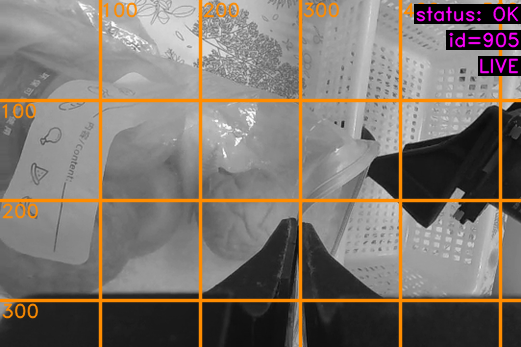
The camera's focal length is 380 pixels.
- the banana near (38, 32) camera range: 21.5 cm
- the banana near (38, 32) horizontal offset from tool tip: Left 15.0 cm
